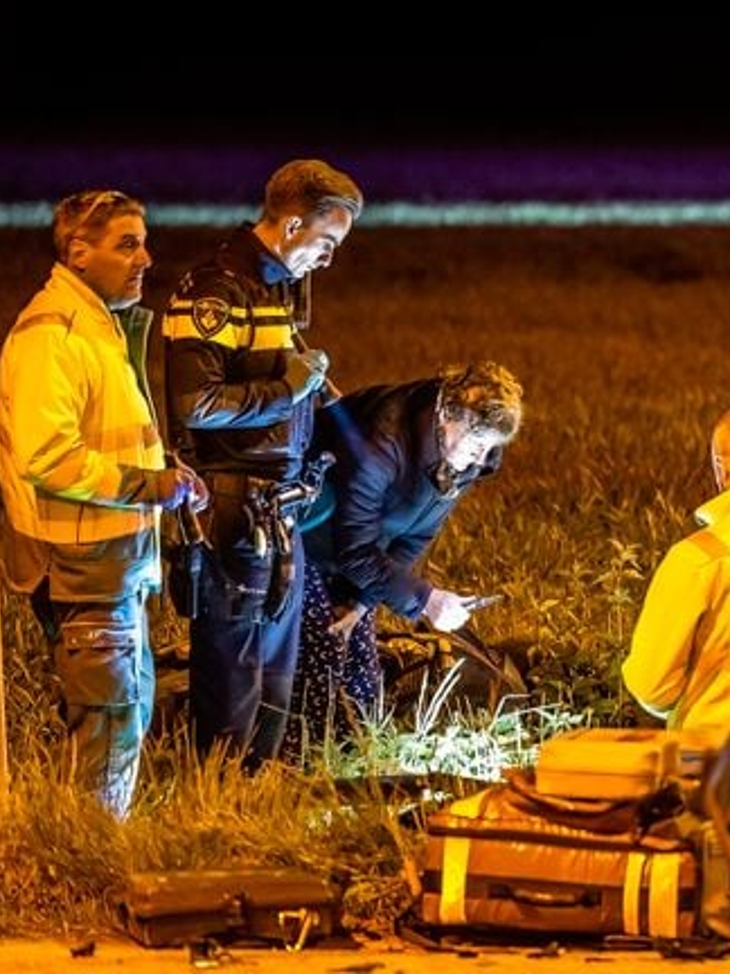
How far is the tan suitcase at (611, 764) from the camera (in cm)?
1278.1
